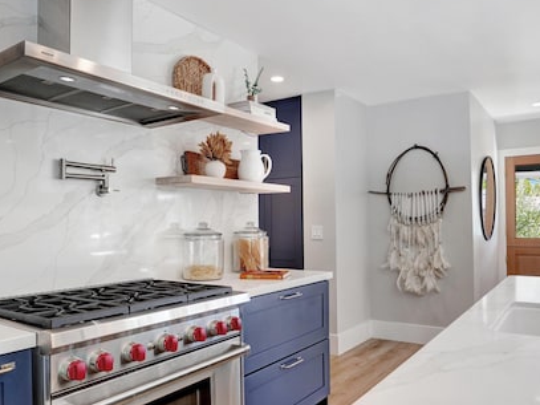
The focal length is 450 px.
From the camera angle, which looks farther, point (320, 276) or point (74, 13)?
point (320, 276)

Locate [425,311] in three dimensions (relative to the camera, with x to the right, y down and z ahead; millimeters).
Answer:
(1591, 1113, 4445)

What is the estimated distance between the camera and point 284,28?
3.00 metres

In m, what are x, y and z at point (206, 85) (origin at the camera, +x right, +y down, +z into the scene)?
(-0.35, -0.65, 2.59)

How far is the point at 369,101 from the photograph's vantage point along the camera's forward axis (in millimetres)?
4753

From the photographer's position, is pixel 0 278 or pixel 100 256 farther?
pixel 100 256

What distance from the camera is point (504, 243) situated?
5.73 meters

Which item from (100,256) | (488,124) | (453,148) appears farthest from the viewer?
(488,124)

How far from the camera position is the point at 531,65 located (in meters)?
3.61

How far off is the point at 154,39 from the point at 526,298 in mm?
2338

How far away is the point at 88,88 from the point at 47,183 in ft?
1.58

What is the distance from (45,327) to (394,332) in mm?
3818

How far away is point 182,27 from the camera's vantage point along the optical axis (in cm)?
285

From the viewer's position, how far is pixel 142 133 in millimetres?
2539

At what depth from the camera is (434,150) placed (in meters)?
4.48

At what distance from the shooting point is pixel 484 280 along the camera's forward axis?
4.68m

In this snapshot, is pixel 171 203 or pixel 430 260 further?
pixel 430 260

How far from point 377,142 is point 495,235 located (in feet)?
6.73

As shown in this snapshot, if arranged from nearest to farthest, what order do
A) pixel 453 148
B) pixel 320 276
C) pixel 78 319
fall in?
pixel 78 319, pixel 320 276, pixel 453 148

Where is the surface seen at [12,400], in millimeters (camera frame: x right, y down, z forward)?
(-778, 604, 1433)

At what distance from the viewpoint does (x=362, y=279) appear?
465 centimetres

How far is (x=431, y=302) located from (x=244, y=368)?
2.82m

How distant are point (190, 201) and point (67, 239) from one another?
30.8 inches
